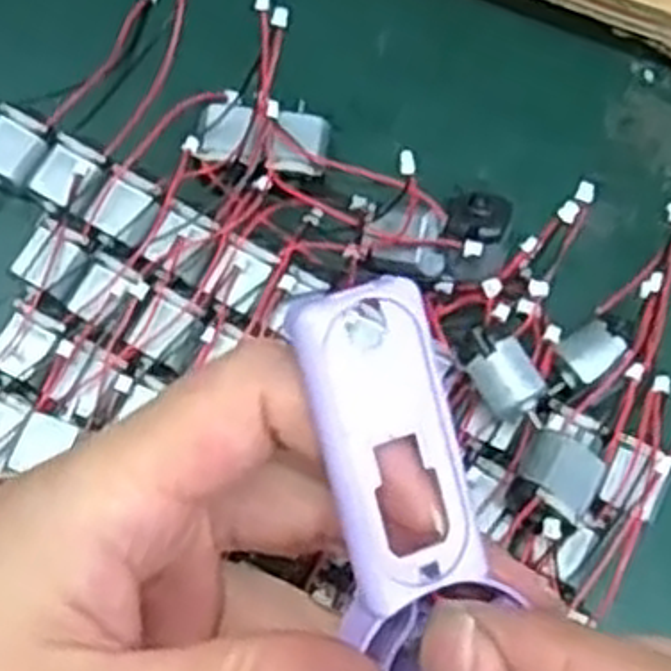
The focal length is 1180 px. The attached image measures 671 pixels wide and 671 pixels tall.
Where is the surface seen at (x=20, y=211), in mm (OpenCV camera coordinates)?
(-96, -38, 352)

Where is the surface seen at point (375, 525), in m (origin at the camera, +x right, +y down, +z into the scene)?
(0.007, 0.033, 0.209)

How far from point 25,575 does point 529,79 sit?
0.758 ft

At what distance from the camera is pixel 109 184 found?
0.333 metres

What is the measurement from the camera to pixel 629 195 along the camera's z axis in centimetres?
35.6

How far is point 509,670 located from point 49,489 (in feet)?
0.284

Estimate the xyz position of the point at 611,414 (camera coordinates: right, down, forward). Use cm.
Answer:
(7.3, 2.1, 32.0)

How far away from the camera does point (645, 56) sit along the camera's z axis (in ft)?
1.201

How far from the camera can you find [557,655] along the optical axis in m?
0.203

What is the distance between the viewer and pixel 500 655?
20.5 centimetres

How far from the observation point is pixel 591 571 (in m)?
0.307

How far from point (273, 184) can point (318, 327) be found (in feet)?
0.459

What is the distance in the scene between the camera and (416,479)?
21.2cm

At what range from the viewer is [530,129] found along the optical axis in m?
0.362

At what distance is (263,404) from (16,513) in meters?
0.049

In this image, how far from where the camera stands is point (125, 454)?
8.34 inches

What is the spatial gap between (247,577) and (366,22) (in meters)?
0.190

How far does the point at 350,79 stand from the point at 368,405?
0.583 ft
